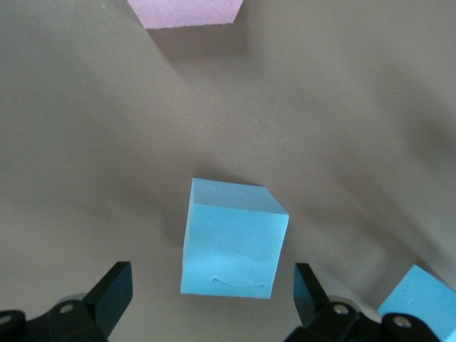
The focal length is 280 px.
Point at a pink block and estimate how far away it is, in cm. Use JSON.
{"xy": [155, 13], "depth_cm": 15.6}
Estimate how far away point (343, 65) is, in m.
0.207
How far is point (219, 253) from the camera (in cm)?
15.8
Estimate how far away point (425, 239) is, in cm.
25.7
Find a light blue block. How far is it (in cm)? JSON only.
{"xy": [236, 221], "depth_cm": 15.5}
